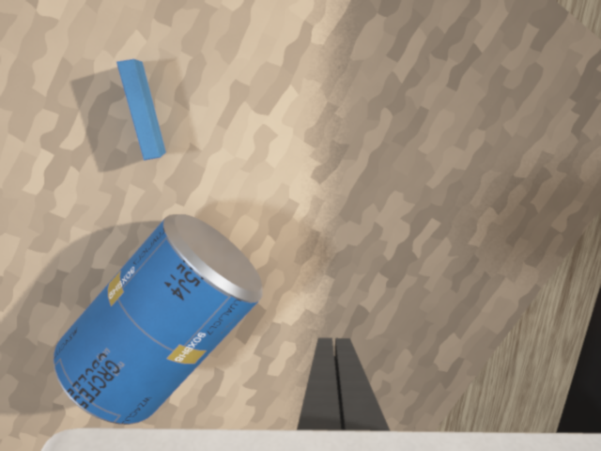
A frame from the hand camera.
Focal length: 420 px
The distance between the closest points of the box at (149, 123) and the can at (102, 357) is 3.4 cm.
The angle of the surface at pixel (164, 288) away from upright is 64 deg.
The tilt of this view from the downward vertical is 20 deg.
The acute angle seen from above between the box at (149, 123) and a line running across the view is 81 deg.
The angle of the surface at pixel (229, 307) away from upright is 62 deg.
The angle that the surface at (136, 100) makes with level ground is 0 deg.
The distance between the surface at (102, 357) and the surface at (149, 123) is 13.0 cm.
